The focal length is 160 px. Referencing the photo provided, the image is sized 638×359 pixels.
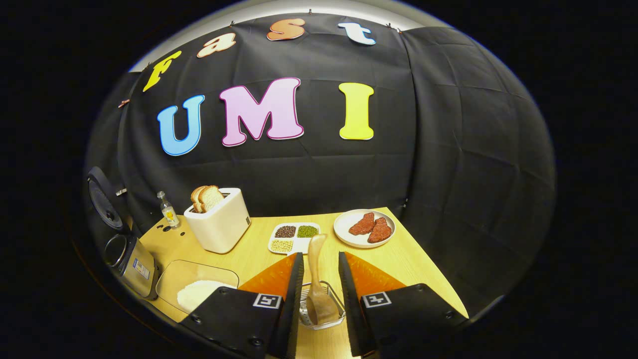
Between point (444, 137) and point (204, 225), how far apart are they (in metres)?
1.00

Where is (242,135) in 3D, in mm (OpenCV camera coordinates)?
(-314, -219, 569)

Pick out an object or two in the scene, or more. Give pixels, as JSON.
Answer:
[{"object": "cooker", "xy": [127, 256]}, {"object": "wooden spoon", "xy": [315, 279]}, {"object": "chopstick holder", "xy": [304, 313]}]

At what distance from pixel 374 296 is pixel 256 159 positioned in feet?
2.12

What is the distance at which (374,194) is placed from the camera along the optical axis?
0.74 metres

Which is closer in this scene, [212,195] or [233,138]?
[212,195]

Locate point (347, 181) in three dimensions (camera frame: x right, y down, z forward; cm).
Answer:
(12.2, -1.0, 70.0)

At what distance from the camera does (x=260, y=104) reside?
53.9cm

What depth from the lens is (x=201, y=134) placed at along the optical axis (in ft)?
1.73

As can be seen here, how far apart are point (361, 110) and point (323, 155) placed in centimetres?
28.2

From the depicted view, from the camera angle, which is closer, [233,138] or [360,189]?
[233,138]

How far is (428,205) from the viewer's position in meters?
0.68

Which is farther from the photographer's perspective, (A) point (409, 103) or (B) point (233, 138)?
(A) point (409, 103)

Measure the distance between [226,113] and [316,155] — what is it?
1.456 feet

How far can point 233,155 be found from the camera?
1.930 ft

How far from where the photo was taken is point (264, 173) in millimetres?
633

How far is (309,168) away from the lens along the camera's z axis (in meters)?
0.66

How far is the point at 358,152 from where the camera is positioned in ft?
2.18
